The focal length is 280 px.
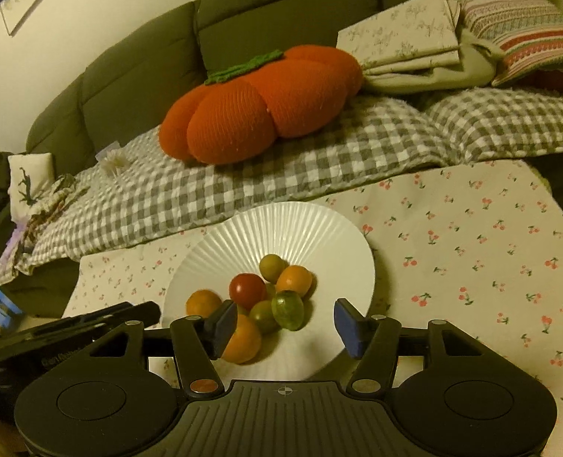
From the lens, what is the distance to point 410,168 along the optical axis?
1.016ft

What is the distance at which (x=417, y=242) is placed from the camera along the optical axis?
0.868ft

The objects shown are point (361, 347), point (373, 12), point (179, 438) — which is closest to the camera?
point (179, 438)

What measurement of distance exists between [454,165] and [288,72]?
25.7 cm

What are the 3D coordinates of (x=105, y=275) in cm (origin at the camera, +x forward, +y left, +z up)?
(42.0, 31.7, -8.2)

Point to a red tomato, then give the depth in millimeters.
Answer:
[247,287], 258 millimeters

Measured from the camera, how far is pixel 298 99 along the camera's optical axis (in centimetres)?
32.7

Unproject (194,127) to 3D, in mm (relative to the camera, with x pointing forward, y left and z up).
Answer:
(354, 121, 141)

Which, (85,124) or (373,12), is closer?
(373,12)

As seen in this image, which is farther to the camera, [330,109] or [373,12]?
[373,12]

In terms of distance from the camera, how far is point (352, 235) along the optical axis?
0.832 ft

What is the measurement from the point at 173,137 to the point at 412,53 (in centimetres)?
43.3

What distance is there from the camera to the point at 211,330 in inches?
3.77

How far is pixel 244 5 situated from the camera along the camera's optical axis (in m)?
0.639

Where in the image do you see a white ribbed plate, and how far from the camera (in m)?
[286, 224], 0.308 m

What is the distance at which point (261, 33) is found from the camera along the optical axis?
0.671m

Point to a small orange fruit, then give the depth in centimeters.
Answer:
[295, 279], 24.7 centimeters

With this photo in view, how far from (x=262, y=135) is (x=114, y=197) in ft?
1.094

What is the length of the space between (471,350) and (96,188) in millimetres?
877

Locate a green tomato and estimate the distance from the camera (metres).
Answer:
[287, 310], 0.221 metres

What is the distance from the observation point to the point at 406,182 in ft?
0.999
